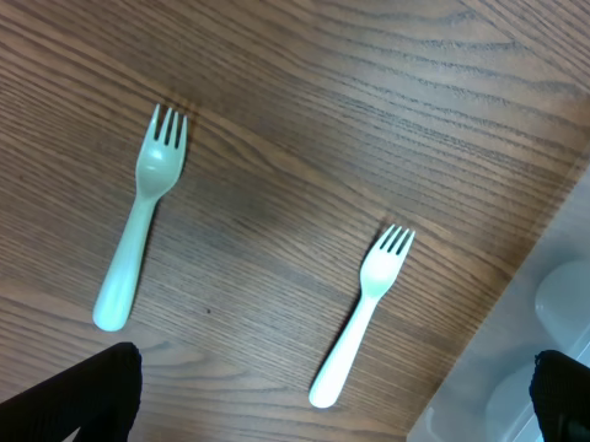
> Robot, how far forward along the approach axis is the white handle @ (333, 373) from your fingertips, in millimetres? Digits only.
145
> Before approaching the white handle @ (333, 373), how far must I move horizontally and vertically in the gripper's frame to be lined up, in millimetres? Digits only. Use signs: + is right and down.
(-4, 159)
